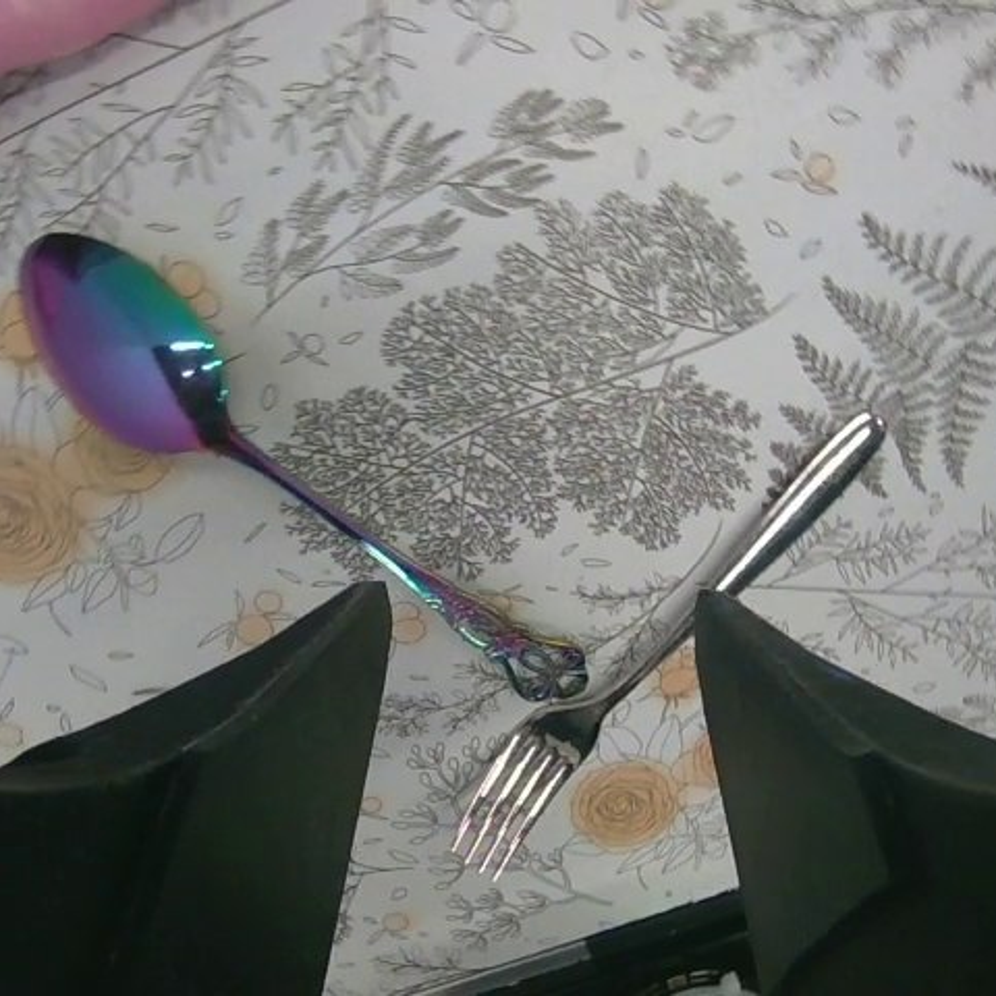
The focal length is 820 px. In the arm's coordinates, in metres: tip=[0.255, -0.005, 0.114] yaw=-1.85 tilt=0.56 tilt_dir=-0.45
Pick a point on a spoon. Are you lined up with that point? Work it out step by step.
Spoon: pixel (131, 353)
Where the gripper would land: (508, 460)
Gap right in the image ≈ -0.096 m
Gap up in the image ≈ 0.036 m
Image right, in the arm's axes = (cos(yaw), sin(yaw)) = (cos(-1.85), sin(-1.85)) = (-0.276, -0.961)
Image up, in the arm's axes = (-sin(yaw), cos(yaw)) = (0.961, -0.276)
Move = gap right × image right + gap up × image up = -0.096 × (-0.276, -0.961) + 0.036 × (0.961, -0.276) = (0.061, 0.082) m
Target = tip + move = (0.255, -0.005) + (0.061, 0.082) = (0.316, 0.077) m
Length of the move = √(0.061² + 0.082²) = 0.102 m
Lined up (within 0.02 m)? 0.102 ≥ 0.02, so no
